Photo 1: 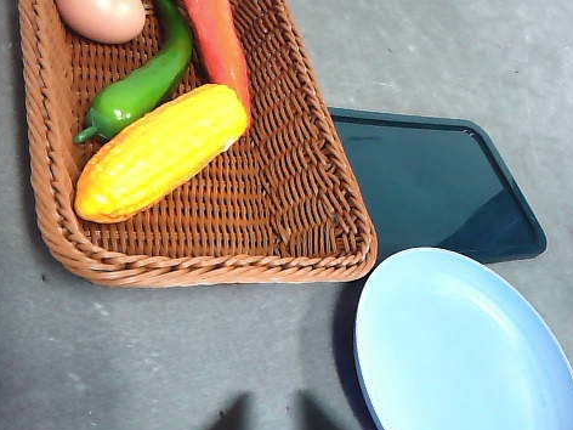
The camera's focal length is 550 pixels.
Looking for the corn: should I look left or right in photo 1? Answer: left
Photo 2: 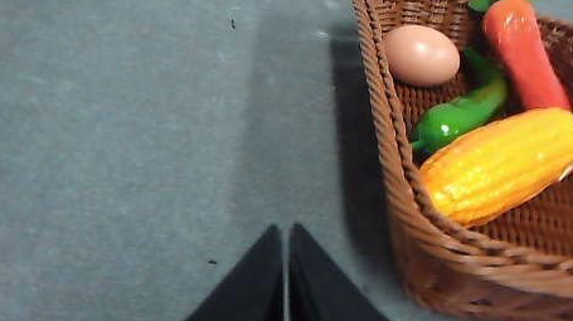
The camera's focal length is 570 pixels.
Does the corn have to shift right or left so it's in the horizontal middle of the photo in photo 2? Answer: left
